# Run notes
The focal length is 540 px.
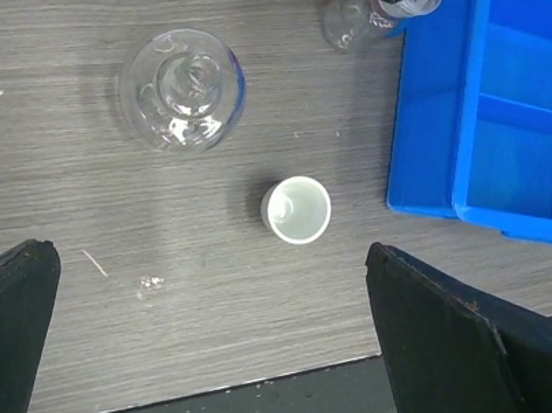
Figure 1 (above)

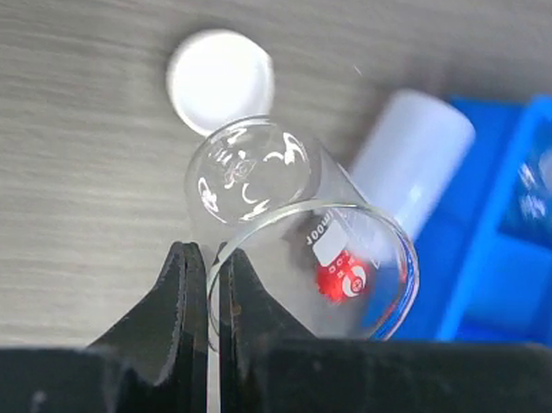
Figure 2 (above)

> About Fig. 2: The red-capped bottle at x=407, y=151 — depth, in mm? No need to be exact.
Roughly 356 millimetres from the viewpoint.
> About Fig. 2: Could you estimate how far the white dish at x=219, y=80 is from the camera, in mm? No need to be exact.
Depth: 335 millimetres.
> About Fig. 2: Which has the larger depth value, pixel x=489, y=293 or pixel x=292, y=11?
The farther one is pixel x=489, y=293.
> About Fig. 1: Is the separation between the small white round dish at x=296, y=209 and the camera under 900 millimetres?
yes
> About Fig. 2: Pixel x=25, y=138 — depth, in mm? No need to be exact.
That's 318 millimetres.
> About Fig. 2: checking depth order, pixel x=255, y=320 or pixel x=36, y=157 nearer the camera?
Closer: pixel x=255, y=320
